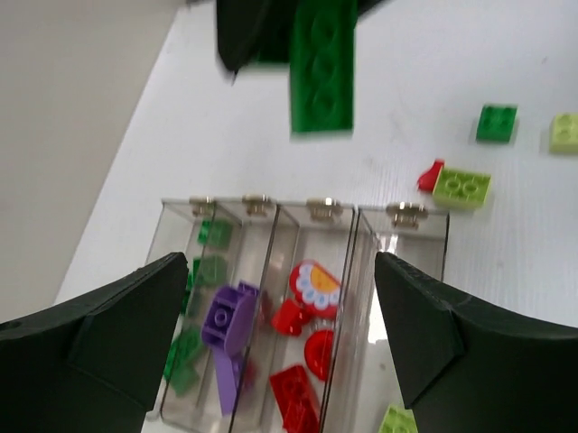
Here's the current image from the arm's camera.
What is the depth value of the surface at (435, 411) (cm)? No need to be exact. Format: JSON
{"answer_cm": 9}

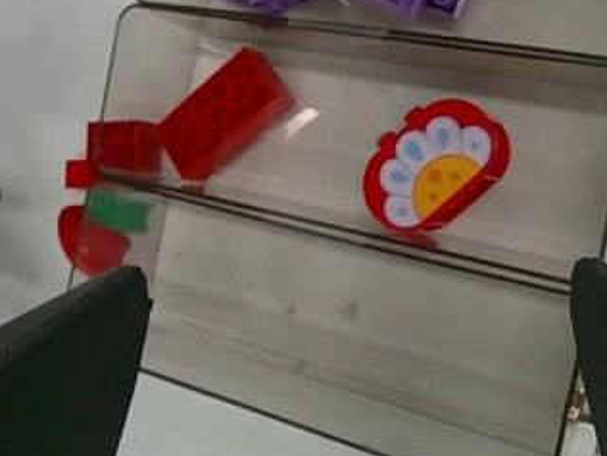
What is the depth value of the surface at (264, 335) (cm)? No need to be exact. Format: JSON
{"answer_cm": 38}

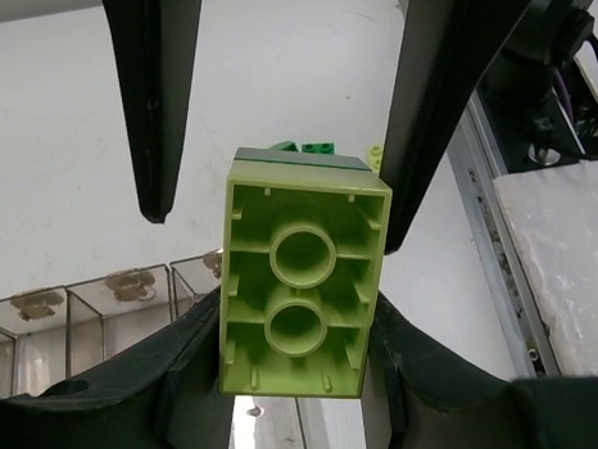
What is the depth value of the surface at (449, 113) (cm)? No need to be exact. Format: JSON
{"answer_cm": 10}

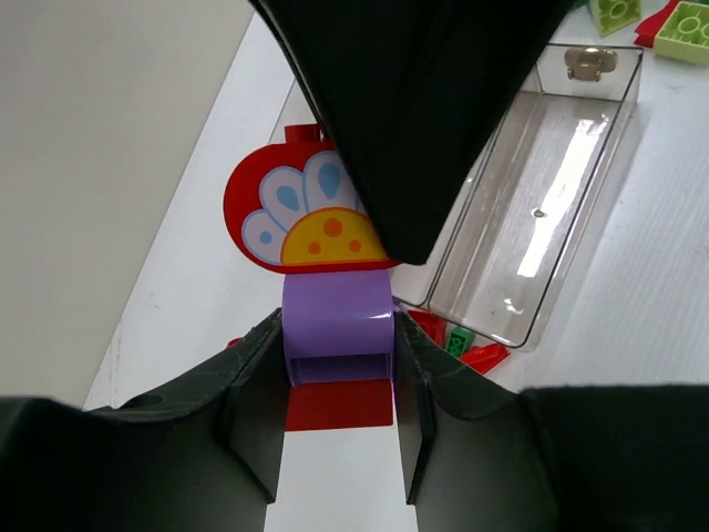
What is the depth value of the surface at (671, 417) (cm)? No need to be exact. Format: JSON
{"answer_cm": 3}

